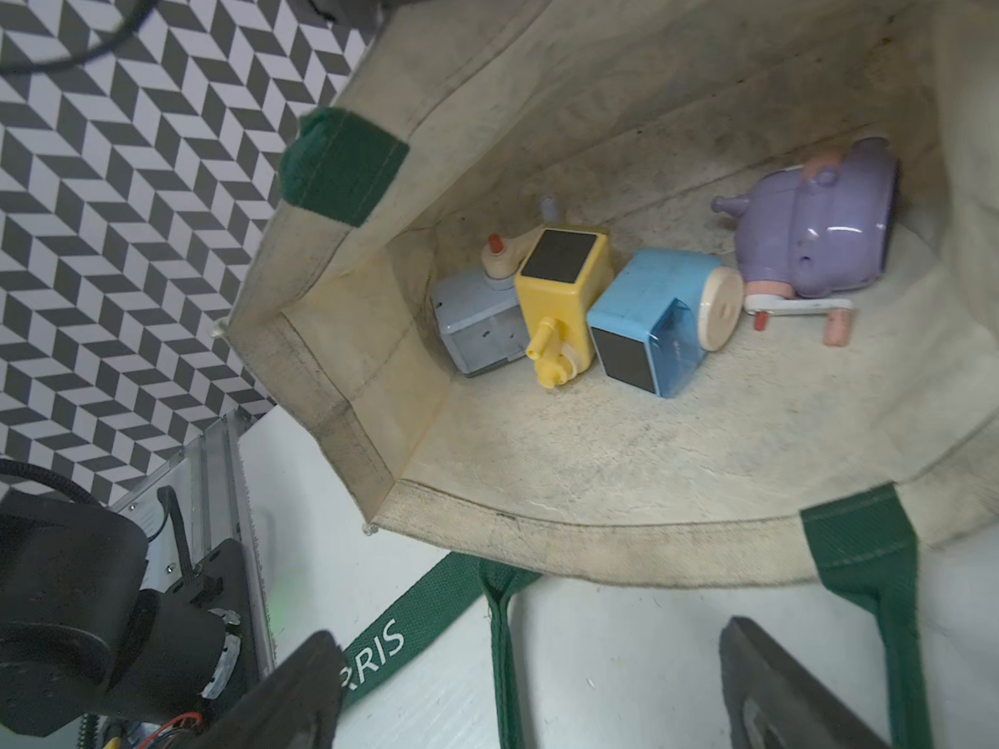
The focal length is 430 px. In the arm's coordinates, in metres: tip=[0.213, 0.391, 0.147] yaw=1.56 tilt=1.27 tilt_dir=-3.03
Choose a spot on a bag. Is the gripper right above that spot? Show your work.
Bag: pixel (625, 468)
Where the gripper would land: (608, 743)
Gap right in the picture ≈ 0.034 m
Gap up in the picture ≈ 0.112 m
Picture right, in the arm's axes = (cos(yaw), sin(yaw)) = (cos(1.56), sin(1.56)) = (0.011, 1.000)
Picture up, in the arm's axes = (-sin(yaw), cos(yaw)) = (-1.000, 0.011)
Move = gap right * picture right + gap up * picture up = 0.034 * (0.011, 1.000) + 0.112 * (-1.000, 0.011) = (-0.112, 0.035) m
Target = tip + move = (0.213, 0.391) + (-0.112, 0.035) = (0.101, 0.426) m
Distance to move = sqrt((-0.112)^2 + 0.035^2) = 0.117 m
Lined up (within 0.02 m)? 0.117 >= 0.02, so no
